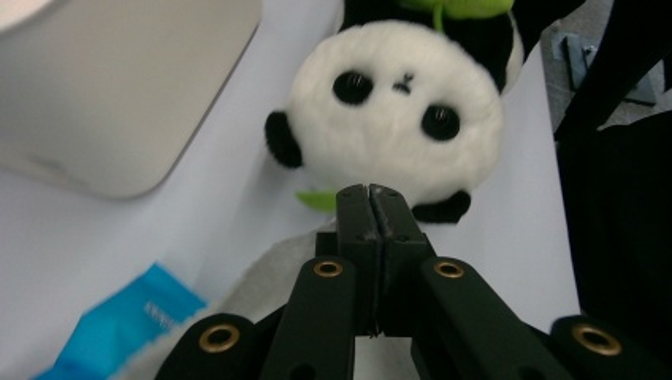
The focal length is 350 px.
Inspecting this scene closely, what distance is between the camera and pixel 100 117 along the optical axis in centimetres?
18.2

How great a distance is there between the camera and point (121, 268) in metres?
0.24

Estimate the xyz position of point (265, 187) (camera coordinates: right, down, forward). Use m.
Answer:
(-0.055, -0.002, 0.270)

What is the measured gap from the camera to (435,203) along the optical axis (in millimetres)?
202

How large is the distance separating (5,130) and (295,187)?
0.559 ft

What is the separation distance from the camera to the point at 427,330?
7.3cm

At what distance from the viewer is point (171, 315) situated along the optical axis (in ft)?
0.60

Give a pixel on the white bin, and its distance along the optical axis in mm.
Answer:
(119, 87), 187 mm

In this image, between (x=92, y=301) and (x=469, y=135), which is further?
(x=92, y=301)

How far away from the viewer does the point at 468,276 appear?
71 mm

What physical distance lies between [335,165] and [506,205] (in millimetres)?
159

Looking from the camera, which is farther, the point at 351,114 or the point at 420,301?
the point at 351,114

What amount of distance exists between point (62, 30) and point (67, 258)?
16.3cm

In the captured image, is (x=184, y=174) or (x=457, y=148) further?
(x=184, y=174)

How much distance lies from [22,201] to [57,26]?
0.18 meters

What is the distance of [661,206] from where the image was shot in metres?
0.30

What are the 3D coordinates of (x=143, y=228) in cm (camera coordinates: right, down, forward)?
(-14.0, 2.8, 24.9)

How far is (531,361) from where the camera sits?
0.163 ft
